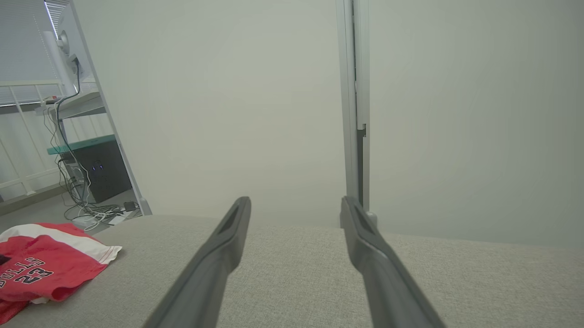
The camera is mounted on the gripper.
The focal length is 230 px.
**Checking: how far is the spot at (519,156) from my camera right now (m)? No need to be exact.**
about 0.49 m

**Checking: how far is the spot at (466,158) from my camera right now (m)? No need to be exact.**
about 0.53 m

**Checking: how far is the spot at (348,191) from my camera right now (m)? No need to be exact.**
about 0.67 m

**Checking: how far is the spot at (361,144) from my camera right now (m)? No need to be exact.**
about 0.62 m

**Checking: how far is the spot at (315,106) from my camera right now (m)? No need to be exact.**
about 0.62 m

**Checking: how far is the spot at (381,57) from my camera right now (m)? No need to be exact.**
about 0.52 m

